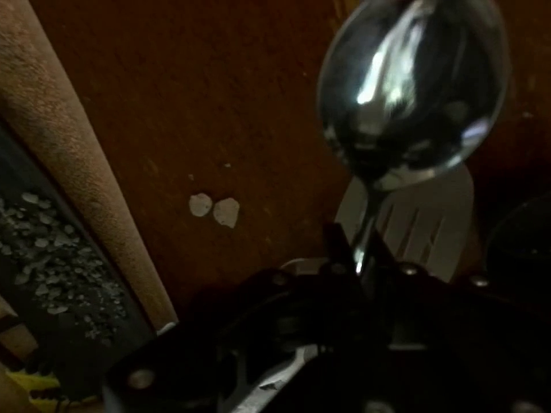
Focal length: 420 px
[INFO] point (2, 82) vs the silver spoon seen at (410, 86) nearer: The silver spoon seen at (410, 86)
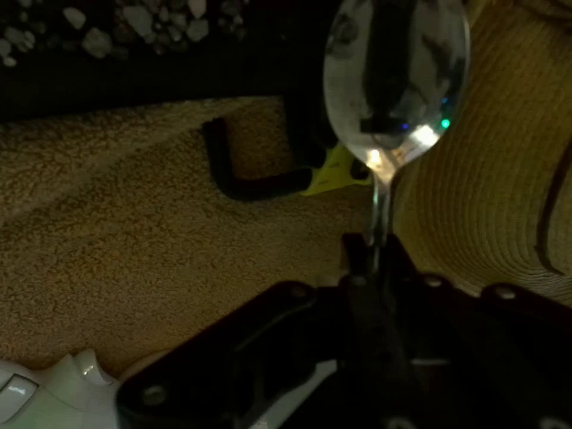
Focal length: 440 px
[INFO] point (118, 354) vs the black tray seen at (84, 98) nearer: The black tray seen at (84, 98)
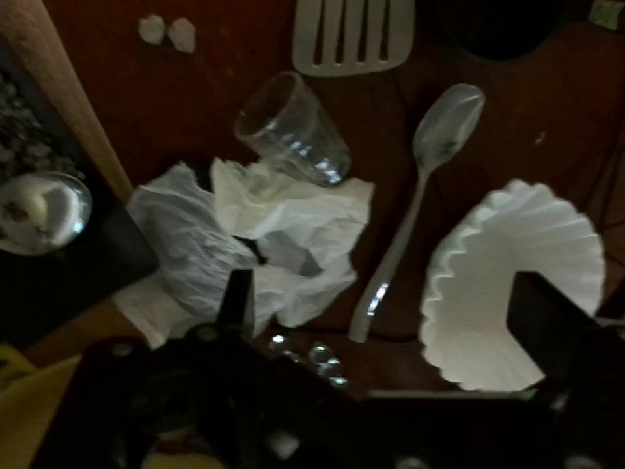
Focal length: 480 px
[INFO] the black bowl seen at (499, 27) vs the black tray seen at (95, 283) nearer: The black tray
